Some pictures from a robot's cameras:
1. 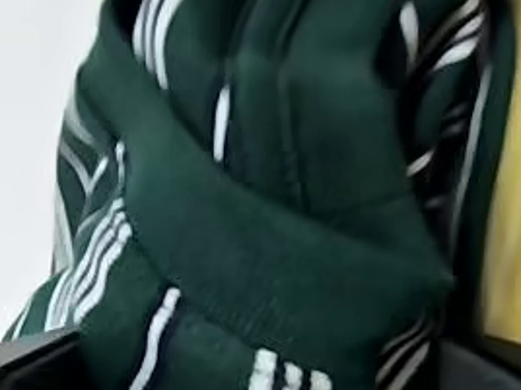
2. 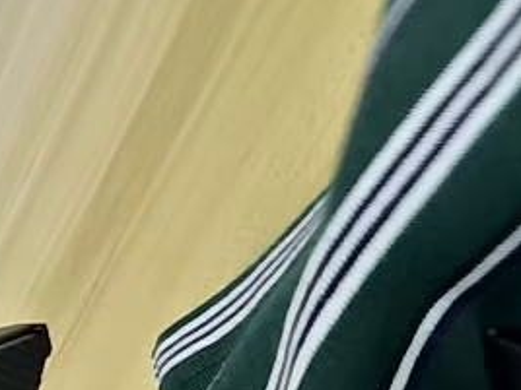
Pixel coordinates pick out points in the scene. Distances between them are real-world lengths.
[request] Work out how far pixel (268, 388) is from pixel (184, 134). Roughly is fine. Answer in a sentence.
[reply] The segment joining pixel (268, 388) and pixel (184, 134) has a length of 4 inches.
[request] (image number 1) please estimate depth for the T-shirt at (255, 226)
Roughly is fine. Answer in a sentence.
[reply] Along the camera's viewing axis, the T-shirt at (255, 226) is 4 inches out.
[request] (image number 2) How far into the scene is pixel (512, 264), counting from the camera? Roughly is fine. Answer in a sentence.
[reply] From the lens, pixel (512, 264) is about 4 inches away.
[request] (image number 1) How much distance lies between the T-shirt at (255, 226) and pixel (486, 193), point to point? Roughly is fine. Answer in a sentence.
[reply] The distance from the T-shirt at (255, 226) to pixel (486, 193) is 2 inches.
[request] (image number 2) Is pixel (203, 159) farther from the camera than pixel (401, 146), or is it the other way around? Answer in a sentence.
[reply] Of pixel (203, 159) and pixel (401, 146), the one farther from the camera is pixel (203, 159).
